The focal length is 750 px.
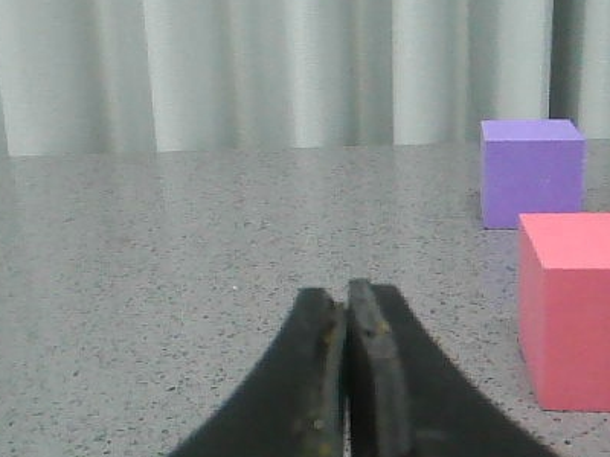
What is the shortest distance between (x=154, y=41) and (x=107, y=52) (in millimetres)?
59

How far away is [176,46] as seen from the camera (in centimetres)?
69.6

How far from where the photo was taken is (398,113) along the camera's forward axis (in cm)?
70.5

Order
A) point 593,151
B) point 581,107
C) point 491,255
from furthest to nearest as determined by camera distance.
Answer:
1. point 581,107
2. point 593,151
3. point 491,255

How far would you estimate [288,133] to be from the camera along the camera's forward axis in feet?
2.382

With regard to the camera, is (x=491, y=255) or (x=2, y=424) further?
(x=491, y=255)

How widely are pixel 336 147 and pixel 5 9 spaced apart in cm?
32.6

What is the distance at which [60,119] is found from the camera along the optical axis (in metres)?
0.733

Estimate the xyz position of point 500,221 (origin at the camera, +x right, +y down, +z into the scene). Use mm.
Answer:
(127, -4, 480)

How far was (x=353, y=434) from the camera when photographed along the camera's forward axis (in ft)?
0.374

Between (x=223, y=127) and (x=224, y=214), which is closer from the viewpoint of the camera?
(x=224, y=214)

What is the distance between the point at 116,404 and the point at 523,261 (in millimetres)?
182

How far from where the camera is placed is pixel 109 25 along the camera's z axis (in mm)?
712

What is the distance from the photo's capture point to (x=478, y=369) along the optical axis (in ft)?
1.075

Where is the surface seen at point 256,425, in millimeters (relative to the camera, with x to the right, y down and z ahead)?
(-5, 20, 80)

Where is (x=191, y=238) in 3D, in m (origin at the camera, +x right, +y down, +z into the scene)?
(-0.075, 0.006, 0.500)

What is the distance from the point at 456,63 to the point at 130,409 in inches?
19.42

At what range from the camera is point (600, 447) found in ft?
0.900

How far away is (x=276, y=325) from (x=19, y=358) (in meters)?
0.120

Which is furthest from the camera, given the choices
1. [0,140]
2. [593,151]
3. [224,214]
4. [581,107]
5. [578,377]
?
[0,140]

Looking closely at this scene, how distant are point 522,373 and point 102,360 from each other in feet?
0.621

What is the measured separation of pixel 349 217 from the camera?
0.522m

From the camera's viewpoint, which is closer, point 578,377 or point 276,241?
point 578,377
